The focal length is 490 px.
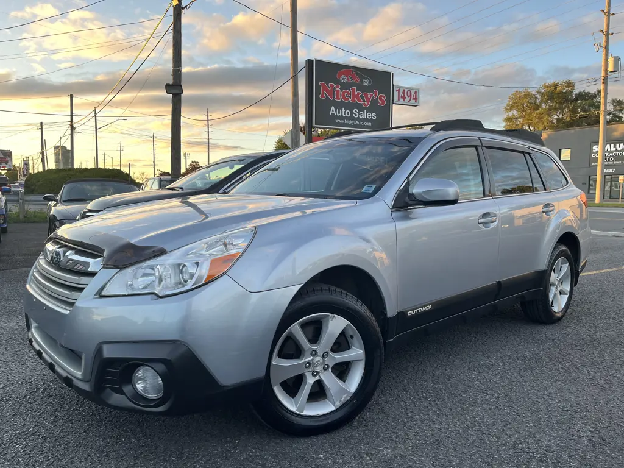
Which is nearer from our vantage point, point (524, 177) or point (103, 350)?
point (103, 350)

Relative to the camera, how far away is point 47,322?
2.45 metres

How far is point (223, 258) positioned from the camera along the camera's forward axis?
2219mm

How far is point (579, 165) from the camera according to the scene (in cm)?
4178

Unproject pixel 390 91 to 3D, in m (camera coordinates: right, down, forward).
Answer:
(3.23, -5.82, 20.17)

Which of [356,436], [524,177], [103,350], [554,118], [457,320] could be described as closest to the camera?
[103,350]

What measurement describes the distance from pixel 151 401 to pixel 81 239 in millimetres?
917

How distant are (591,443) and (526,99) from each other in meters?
56.4

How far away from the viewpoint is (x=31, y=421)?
2643mm

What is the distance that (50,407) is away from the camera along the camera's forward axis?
2801 millimetres

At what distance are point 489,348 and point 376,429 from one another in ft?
5.35

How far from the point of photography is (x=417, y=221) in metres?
3.05

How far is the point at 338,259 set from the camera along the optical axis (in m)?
2.56

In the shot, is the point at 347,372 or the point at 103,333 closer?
the point at 103,333

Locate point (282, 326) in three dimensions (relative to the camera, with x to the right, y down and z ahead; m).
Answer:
(-0.14, 0.44, 2.32)

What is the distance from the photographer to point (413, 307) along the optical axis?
3.04 meters

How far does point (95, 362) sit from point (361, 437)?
134 cm

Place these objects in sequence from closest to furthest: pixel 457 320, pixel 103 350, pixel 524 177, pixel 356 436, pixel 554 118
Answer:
pixel 103 350 < pixel 356 436 < pixel 457 320 < pixel 524 177 < pixel 554 118

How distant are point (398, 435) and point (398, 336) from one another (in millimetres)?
625

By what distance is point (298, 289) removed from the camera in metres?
2.36

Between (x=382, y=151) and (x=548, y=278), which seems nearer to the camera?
(x=382, y=151)

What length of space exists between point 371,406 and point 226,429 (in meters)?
0.84

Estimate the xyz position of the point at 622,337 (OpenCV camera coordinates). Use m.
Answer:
(2.59, 0.86, 4.11)
